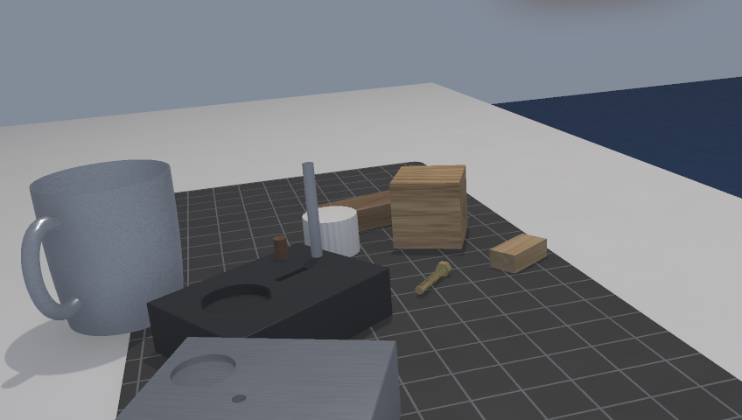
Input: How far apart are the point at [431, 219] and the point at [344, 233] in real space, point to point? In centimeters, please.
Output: 6.8 cm
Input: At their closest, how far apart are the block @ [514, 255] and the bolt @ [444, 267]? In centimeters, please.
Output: 3.0 cm
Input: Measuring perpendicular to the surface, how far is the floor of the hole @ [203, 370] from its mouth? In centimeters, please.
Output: 0.3 cm
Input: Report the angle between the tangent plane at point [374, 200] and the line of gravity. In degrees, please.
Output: 89 degrees
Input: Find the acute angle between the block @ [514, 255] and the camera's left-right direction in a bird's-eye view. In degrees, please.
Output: 45 degrees
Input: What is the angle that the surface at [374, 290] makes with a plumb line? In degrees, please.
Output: 0 degrees
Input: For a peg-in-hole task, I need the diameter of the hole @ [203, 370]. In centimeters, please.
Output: 2.9 cm
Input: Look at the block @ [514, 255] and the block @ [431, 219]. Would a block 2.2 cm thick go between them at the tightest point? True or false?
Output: true
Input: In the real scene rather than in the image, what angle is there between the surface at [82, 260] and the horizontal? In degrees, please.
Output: 88 degrees
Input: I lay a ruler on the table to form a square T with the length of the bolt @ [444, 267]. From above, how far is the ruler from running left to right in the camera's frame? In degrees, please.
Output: 31 degrees
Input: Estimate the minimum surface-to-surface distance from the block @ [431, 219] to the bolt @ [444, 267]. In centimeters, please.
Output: 4.7 cm
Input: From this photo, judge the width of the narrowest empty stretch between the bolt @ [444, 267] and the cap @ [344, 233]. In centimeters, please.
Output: 7.7 cm
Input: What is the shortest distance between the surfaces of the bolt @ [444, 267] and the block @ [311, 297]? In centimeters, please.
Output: 3.0 cm
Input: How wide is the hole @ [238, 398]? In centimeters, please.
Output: 0.6 cm
